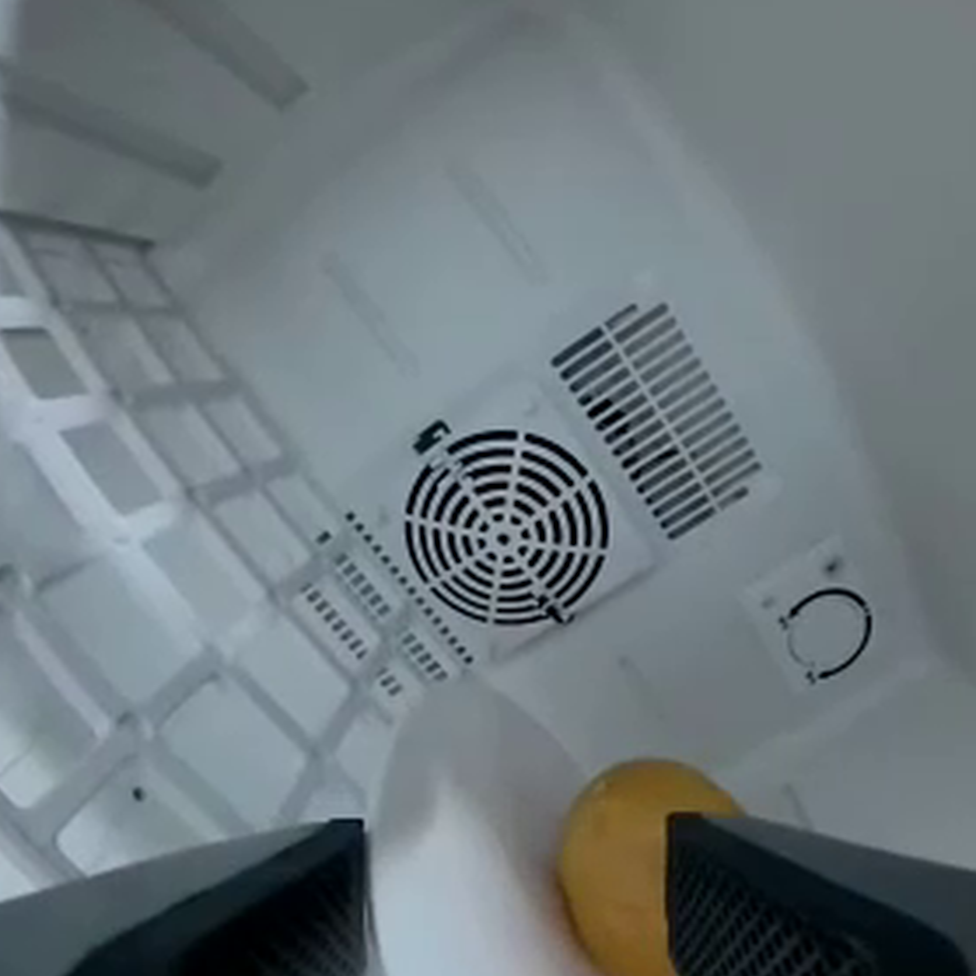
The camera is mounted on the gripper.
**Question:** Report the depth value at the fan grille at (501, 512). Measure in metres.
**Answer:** Approximately 0.189 metres

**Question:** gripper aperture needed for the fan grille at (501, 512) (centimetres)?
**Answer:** Approximately 7.4 centimetres

